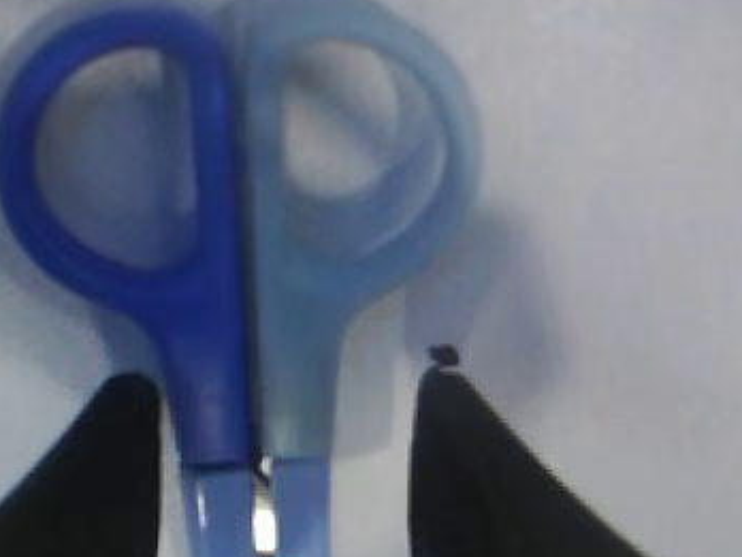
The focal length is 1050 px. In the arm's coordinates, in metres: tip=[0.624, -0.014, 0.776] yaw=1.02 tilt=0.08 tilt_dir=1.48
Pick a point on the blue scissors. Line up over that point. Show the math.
Blue scissors: pixel (248, 319)
Where the gripper would land: (287, 431)
Gap right in the image ~ -0.005 m
Gap up in the image ~ 0.014 m
Image right, in the arm's axes = (cos(yaw), sin(yaw)) = (cos(1.02), sin(1.02)) = (0.523, 0.852)
Image up, in the arm's axes = (-sin(yaw), cos(yaw)) = (-0.852, 0.523)
Move = gap right * image right + gap up * image up = -0.005 * (0.523, 0.852) + 0.014 * (-0.852, 0.523) = (-0.015, 0.003) m
Goal = tip + move = (0.624, -0.014) + (-0.015, 0.003) = (0.609, -0.011) m
Length of the move = sqrt((-0.015)**2 + 0.003**2) = 0.015 m
Already lined up (within 0.02 m)? 0.015 < 0.02, so yes
